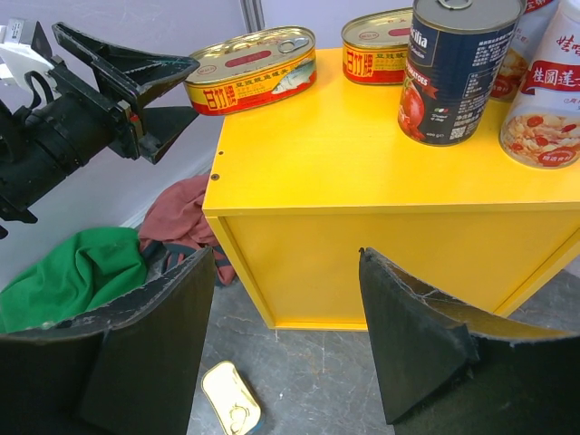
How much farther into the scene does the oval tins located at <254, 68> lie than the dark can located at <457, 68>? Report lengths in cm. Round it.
roughly 10 centimetres
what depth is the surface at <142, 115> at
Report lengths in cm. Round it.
roughly 32 centimetres
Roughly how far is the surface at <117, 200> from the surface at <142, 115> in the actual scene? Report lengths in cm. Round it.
roughly 53 centimetres
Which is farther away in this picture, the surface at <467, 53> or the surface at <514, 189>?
the surface at <514, 189>
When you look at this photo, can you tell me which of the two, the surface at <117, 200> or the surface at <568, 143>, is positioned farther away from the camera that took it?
the surface at <117, 200>
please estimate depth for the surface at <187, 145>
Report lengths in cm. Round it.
roughly 85 centimetres
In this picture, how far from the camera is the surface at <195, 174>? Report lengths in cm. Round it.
roughly 87 centimetres
